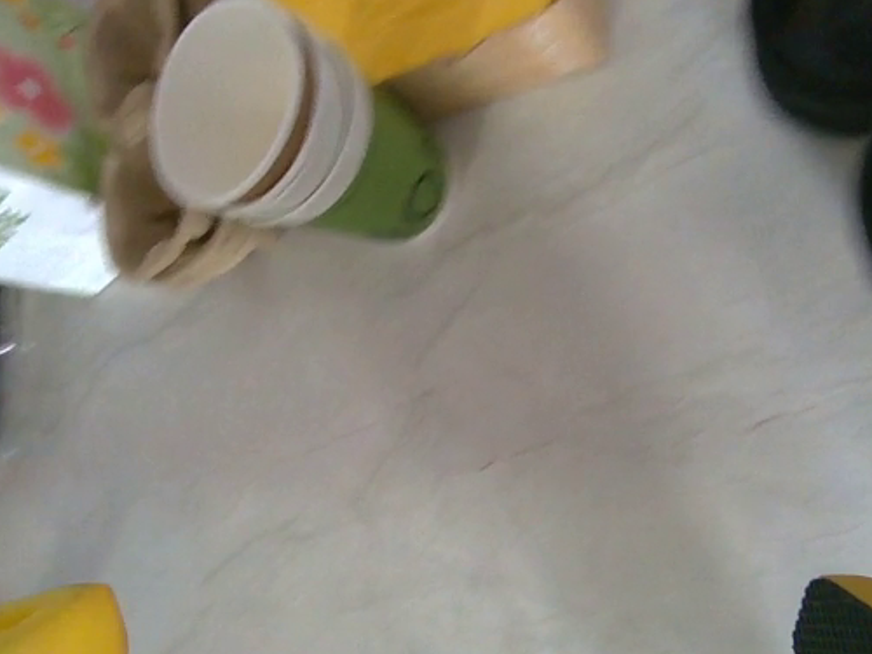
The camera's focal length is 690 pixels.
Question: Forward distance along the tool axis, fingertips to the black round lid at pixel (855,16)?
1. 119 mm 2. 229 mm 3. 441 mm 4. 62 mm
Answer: 2. 229 mm

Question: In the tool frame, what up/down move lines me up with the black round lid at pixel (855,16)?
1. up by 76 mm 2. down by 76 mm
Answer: 1. up by 76 mm

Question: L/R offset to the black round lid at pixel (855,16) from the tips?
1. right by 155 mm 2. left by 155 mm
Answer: 1. right by 155 mm

